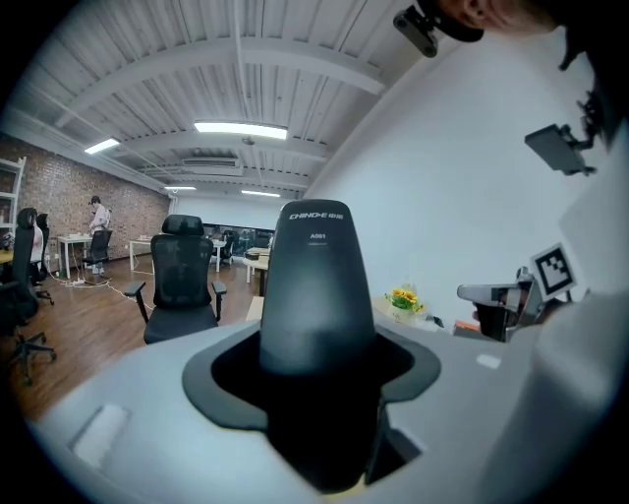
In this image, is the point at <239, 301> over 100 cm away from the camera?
Yes.

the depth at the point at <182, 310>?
89 cm.

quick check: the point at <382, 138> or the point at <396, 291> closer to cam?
The point at <396, 291>.

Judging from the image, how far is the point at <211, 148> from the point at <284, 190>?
259 cm.

